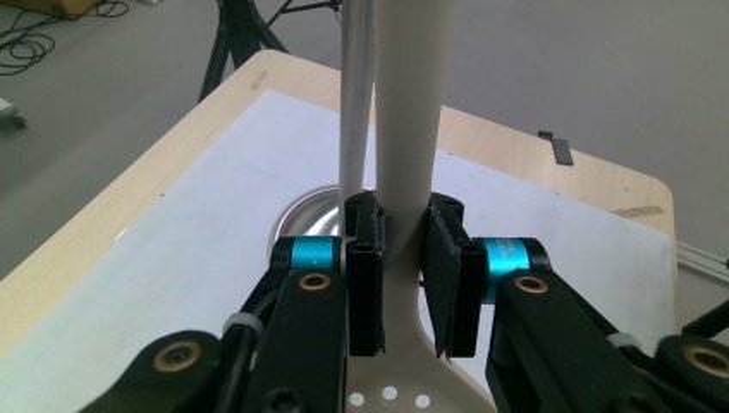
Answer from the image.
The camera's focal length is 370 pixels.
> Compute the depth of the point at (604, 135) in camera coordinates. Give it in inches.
About 56.0 in.
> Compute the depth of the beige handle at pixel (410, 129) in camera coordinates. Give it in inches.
About 3.4 in.
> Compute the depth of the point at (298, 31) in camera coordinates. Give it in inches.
About 65.3 in.
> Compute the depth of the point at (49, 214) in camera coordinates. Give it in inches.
About 42.7 in.
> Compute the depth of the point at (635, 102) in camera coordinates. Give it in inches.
About 60.9 in.
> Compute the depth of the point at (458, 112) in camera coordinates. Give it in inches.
About 20.1 in.
